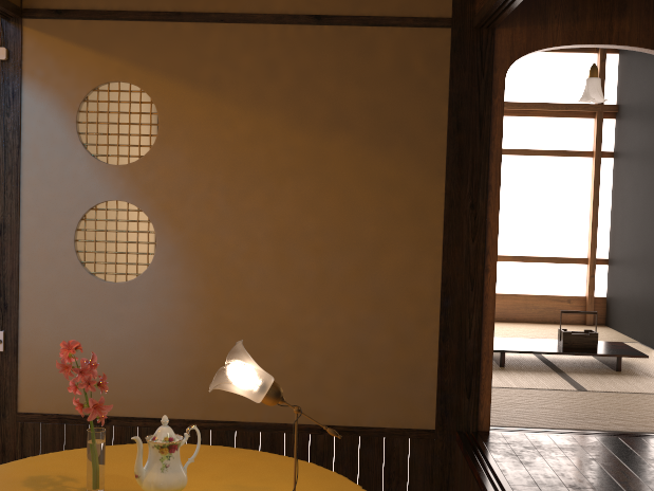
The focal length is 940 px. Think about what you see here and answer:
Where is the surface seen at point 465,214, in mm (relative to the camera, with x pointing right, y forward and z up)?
(686, 4686, 155)

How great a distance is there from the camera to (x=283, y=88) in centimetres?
466

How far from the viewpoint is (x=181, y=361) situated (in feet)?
15.6

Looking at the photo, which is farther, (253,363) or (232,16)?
(253,363)

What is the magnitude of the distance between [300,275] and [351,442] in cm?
89

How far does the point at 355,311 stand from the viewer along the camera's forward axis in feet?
15.5

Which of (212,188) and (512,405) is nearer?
(212,188)

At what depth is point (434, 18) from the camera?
4.63 m

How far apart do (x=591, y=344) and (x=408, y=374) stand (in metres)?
2.54

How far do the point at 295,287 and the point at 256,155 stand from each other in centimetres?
69

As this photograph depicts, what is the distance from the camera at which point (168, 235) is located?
15.4 ft

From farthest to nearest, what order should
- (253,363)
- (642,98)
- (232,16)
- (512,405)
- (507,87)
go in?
(507,87), (642,98), (253,363), (512,405), (232,16)

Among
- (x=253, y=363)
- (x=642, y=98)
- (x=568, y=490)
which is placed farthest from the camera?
(x=642, y=98)

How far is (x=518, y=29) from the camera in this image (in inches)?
183

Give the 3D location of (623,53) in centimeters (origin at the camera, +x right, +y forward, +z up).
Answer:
(271, 868, 175)

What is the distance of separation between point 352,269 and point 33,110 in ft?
5.90

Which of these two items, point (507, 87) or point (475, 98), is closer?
point (475, 98)

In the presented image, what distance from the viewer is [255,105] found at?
4668 millimetres

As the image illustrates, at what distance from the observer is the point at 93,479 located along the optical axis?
278 cm

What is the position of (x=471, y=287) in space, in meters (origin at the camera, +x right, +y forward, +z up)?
(0.72, 4.71, -0.21)

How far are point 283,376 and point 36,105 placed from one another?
1853mm

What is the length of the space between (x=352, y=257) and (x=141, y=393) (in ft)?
4.21

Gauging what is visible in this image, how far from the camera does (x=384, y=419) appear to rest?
15.6 ft
